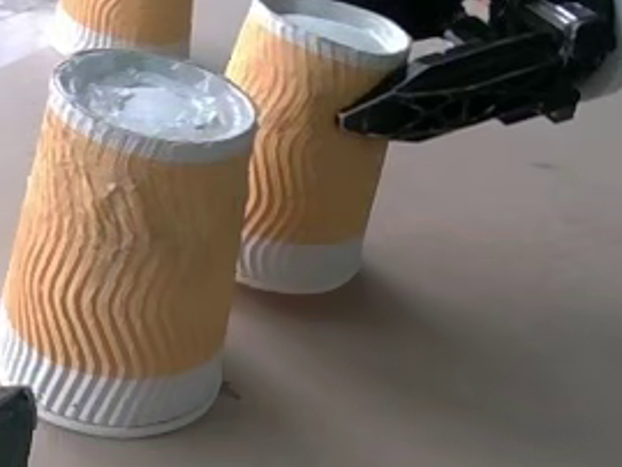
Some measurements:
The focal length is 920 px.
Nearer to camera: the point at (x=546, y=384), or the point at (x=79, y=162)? the point at (x=79, y=162)
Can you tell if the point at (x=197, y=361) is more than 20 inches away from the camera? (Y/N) N
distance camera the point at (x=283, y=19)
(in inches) 11 inches
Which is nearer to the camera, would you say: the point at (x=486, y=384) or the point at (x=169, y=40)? the point at (x=486, y=384)
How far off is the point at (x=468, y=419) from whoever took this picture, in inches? 11 inches
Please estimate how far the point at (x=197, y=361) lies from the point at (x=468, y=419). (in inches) 4 inches
